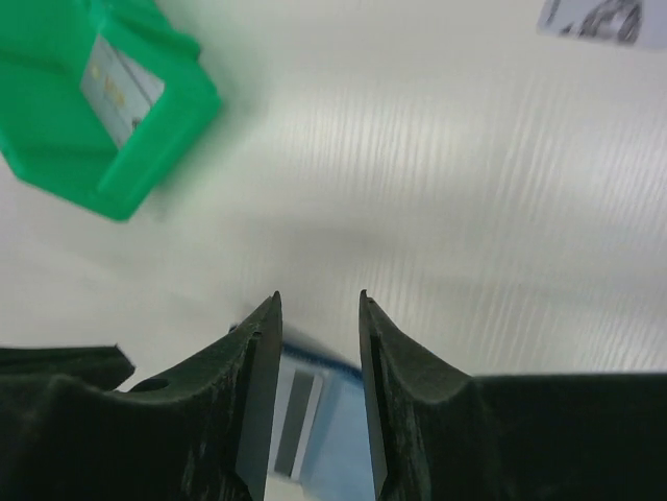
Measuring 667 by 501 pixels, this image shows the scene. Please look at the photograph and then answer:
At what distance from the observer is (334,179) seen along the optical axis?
0.241 m

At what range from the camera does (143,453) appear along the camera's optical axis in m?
0.051

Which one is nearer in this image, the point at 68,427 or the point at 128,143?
the point at 68,427

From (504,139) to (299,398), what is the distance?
192 millimetres

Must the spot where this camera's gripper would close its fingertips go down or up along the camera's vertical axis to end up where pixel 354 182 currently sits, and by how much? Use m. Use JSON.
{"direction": "up", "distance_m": 0.060}

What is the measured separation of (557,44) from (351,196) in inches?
4.86

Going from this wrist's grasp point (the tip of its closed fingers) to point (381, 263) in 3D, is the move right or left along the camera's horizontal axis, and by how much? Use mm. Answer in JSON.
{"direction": "right", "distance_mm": 32}

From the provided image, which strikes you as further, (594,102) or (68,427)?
(594,102)

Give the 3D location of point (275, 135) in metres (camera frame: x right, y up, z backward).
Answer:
(-0.037, 0.072, -0.253)

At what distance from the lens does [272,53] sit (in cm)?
24.5

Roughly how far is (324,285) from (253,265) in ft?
0.175

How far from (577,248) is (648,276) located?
0.102 feet

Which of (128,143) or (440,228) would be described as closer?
(440,228)

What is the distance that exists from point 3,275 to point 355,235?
1.267ft

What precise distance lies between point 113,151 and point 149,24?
0.382 feet

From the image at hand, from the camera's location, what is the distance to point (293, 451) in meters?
0.272

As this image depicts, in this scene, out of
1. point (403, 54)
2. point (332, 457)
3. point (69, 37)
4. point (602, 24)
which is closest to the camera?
point (602, 24)

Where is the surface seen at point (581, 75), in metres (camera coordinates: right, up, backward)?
(0.111, 0.080, -0.183)

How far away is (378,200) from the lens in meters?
0.232

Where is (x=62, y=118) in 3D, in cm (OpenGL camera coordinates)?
(-19.7, 9.6, -29.0)

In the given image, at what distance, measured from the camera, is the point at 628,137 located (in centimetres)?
17.9

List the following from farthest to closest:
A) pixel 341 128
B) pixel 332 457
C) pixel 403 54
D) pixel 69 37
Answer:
pixel 69 37, pixel 332 457, pixel 341 128, pixel 403 54

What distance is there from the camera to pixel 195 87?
22.7cm

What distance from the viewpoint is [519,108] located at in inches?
7.68

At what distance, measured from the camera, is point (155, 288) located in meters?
0.318

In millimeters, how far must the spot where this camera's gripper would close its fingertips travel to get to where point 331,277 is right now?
103

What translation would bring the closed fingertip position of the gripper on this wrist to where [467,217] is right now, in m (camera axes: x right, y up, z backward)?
(0.074, 0.038, -0.064)
